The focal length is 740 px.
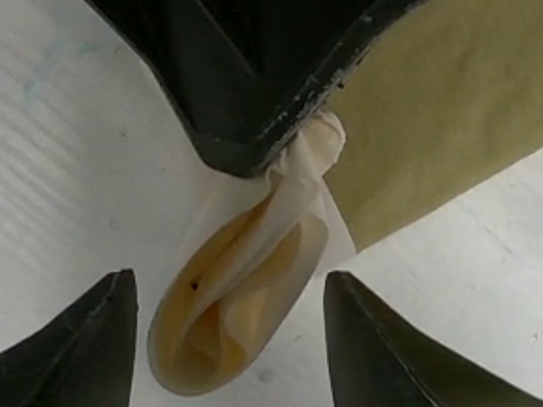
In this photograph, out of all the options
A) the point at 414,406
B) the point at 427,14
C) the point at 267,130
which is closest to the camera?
the point at 414,406

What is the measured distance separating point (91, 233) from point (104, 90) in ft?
0.12

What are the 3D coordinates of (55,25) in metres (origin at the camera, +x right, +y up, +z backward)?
(-0.053, 0.044, -0.177)

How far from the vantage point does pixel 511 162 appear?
0.20m

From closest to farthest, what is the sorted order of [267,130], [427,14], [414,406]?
[414,406] → [267,130] → [427,14]

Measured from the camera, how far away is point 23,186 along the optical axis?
0.19 metres

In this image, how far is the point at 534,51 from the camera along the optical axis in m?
0.19

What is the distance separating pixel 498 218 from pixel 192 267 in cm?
10.0

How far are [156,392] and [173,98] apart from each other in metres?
0.11

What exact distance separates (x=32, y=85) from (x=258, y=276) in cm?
7.8

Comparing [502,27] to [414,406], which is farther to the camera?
[502,27]

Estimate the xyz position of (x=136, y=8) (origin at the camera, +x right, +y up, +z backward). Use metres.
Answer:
(-0.021, 0.030, -0.112)

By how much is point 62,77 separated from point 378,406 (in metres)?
0.12

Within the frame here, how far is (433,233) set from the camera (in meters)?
0.21

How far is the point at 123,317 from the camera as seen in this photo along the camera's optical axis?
139 mm

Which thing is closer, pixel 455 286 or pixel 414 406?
pixel 414 406

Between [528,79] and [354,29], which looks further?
[528,79]

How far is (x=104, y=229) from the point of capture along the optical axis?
193 millimetres

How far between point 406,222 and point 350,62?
4.47 inches

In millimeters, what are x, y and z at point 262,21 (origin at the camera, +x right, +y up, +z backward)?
(-1, 25, -102)

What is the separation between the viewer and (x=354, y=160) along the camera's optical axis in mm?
192

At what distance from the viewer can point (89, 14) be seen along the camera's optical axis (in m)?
0.18

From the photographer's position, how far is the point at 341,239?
200mm
